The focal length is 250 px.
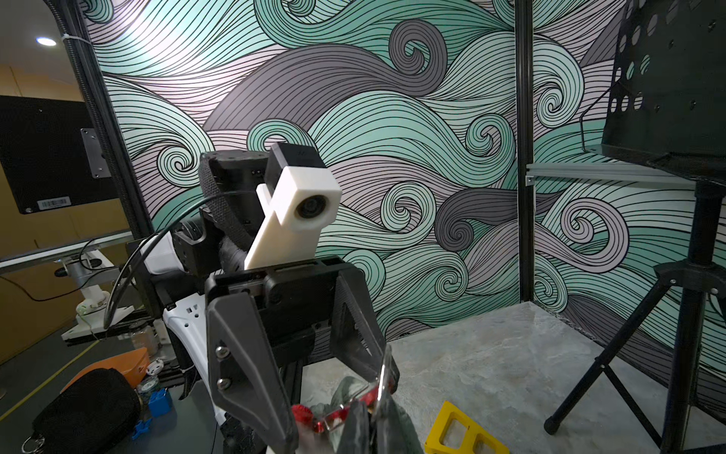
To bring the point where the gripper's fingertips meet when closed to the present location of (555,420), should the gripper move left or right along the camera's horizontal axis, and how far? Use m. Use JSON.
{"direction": "right", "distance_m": 0.311}

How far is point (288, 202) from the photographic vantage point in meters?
0.14

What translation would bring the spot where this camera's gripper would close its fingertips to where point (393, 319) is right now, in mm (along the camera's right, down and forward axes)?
(69, 227, 700)

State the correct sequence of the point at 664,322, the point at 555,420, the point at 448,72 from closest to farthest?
the point at 555,420, the point at 664,322, the point at 448,72

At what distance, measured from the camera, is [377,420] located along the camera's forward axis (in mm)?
74

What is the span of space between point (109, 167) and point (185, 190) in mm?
144

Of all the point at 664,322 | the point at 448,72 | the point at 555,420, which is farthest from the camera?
the point at 448,72

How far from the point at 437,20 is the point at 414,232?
1.696 feet

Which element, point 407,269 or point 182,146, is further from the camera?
point 407,269

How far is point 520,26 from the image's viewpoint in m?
0.68

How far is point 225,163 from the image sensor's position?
0.20 meters

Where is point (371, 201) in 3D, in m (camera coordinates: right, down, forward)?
(0.005, -0.059, 0.705)

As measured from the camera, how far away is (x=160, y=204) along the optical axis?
1.961 feet

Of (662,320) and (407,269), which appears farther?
(407,269)

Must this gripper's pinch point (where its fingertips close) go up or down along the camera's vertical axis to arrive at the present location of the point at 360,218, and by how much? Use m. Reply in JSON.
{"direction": "up", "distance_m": 0.065}

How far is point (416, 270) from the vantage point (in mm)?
776

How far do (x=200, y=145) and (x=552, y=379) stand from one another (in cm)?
92.4

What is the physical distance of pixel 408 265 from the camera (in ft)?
2.52

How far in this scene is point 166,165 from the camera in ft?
1.92

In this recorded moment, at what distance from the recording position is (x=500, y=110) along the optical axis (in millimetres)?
729

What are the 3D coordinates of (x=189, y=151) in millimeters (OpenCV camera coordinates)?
(-416, -155, 587)

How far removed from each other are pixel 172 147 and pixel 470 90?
2.491 ft

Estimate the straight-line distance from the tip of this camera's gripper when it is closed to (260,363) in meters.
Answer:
0.07

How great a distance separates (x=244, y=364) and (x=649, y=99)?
53.3cm

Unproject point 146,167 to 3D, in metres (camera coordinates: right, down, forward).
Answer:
(-0.508, -0.121, 0.578)

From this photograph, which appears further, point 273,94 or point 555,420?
point 273,94

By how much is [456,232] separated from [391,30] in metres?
0.54
